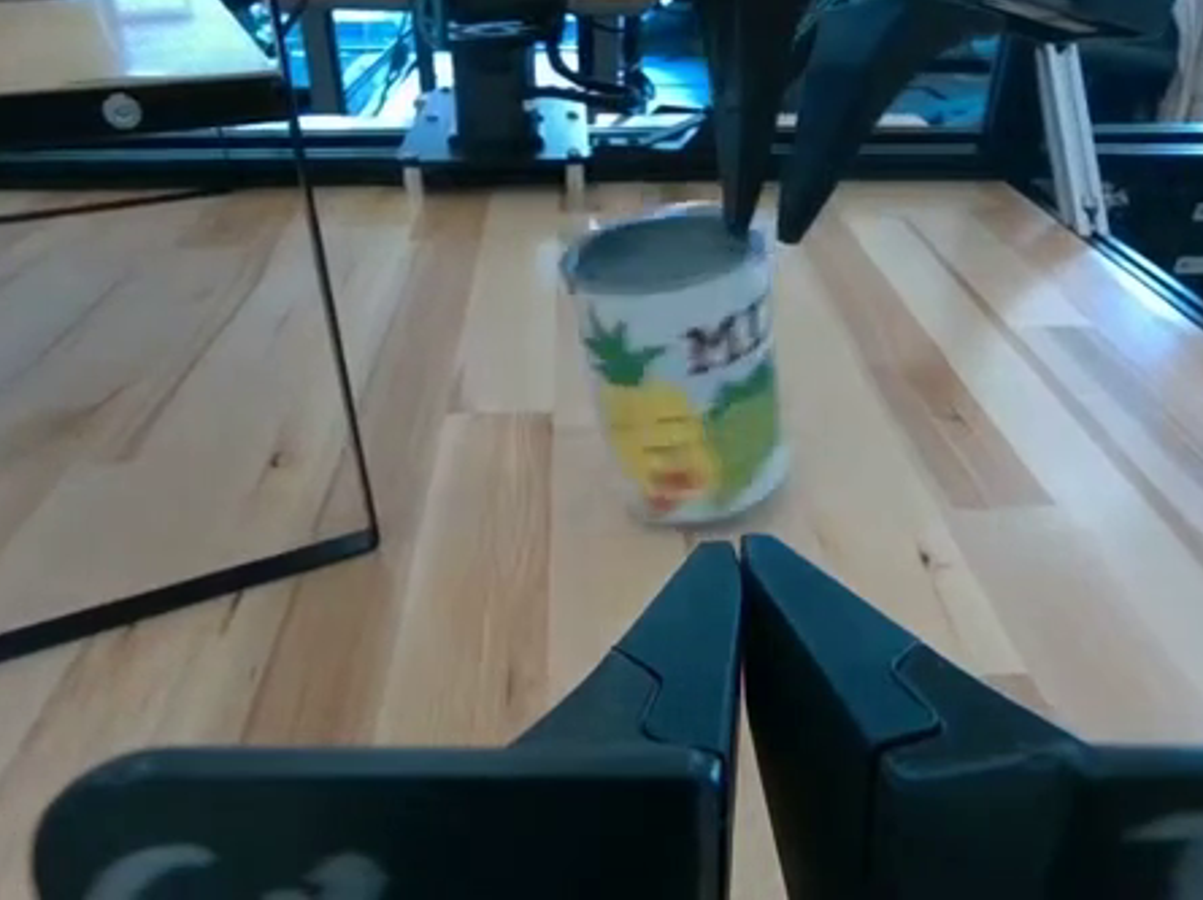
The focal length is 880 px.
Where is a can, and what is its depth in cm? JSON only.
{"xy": [671, 277], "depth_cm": 24.2}
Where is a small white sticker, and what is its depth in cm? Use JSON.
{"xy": [1198, 263], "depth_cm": 65.1}
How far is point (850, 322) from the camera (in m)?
0.425
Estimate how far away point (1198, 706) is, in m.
0.233
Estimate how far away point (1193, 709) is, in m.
0.233
